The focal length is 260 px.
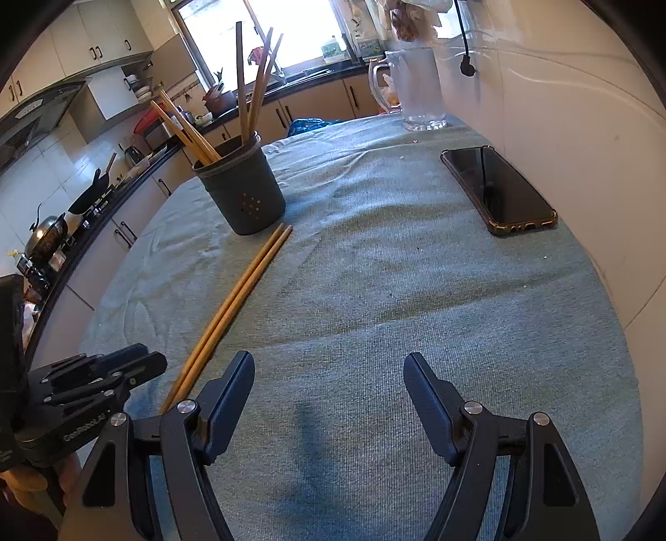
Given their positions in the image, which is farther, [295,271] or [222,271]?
[222,271]

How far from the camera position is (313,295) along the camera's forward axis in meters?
0.20

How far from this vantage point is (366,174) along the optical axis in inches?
11.52

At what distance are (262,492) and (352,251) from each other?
19.5 centimetres

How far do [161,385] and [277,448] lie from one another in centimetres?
13.4

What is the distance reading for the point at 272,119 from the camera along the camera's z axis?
119.2 centimetres

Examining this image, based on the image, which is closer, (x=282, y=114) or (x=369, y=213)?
(x=369, y=213)

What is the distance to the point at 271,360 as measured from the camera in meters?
0.17

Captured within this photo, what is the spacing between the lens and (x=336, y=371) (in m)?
0.15

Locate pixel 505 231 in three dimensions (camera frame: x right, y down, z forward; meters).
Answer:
(0.147, -0.046, 0.173)

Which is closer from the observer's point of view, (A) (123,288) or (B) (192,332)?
(B) (192,332)

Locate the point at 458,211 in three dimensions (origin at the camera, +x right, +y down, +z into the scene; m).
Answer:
(0.120, -0.070, 0.209)

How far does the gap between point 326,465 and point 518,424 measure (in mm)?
102

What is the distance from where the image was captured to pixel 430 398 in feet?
0.27

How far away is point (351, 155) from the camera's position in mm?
340

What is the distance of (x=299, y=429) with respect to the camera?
13.6cm

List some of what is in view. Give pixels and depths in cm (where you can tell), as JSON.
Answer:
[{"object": "glass pitcher", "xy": [417, 86]}, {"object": "dark holder", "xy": [244, 192], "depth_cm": 24.3}, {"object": "black phone", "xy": [499, 192], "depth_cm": 19.8}]

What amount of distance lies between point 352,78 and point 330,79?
0.376 feet
